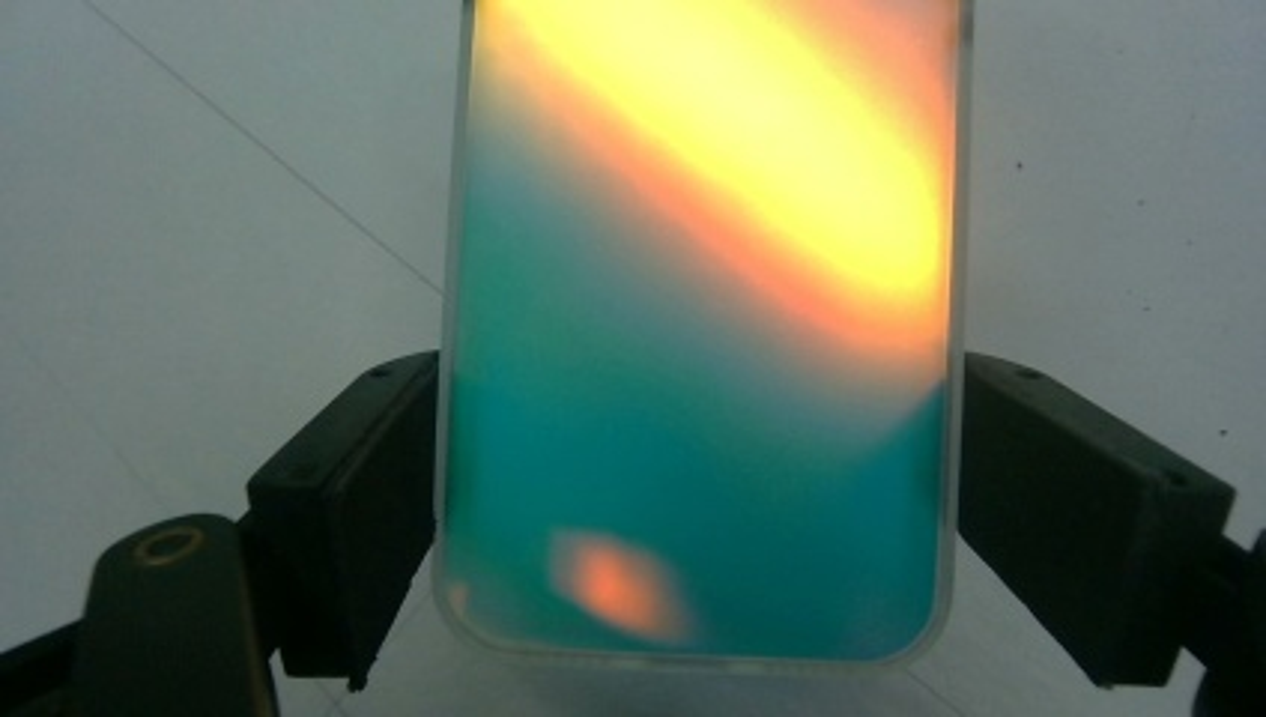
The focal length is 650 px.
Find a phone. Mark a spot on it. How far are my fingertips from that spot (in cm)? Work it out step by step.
Where the fingertips would meet: pixel (683, 395), depth ≈ 11.2 cm
Phone: pixel (700, 380), depth ≈ 8.1 cm
Ahead = object depth − fingertip depth = 8.1 − 11.2 = -3.1 cm
Right of the fingertips ≈ 0.0 cm
Down from the fingertips ≈ -0.4 cm
Straight-line distance = √(ahead² + right² + down²) = √((-3.1)² + 0.0² + (-0.4)²) = 3.1 cm
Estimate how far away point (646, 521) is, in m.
0.081
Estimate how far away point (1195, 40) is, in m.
0.179
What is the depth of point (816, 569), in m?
0.080
